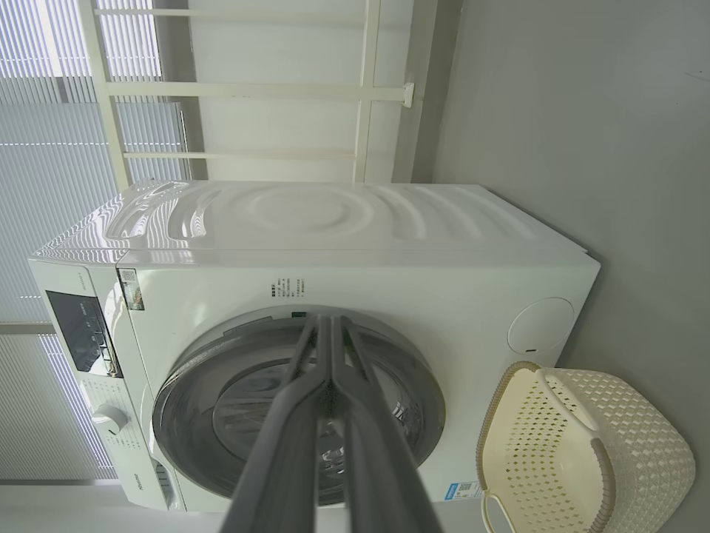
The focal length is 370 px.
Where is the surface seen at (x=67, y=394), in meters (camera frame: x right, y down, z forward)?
(-1.479, 0.666, 1.721)

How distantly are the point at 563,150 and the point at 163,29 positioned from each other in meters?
1.152

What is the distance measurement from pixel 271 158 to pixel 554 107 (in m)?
0.834

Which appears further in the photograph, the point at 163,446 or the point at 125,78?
the point at 125,78

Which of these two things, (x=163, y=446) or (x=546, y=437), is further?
(x=546, y=437)

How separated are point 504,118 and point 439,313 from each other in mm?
551

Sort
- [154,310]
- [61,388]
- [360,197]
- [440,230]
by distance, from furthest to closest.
[61,388], [360,197], [440,230], [154,310]

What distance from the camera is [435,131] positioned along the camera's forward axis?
1.193 metres

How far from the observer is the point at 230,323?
49.4cm

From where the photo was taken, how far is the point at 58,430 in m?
1.826

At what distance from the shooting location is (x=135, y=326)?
48.5cm

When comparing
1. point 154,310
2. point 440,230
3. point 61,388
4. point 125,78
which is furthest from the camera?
point 61,388

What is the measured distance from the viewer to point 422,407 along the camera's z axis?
1.876ft

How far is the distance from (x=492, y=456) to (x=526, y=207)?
0.470 meters

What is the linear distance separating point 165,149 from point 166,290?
926mm

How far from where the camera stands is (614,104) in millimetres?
548

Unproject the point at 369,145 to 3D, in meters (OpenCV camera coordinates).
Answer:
(0.050, -0.432, 1.304)

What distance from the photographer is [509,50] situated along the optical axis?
0.818 m

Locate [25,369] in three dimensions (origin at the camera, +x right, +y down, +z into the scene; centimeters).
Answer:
(-163.5, 51.3, 162.6)

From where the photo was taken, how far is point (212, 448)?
0.599 meters

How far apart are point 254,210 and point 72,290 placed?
0.296 meters

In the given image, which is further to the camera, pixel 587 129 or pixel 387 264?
pixel 587 129

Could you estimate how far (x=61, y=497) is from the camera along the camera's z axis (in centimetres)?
196.8
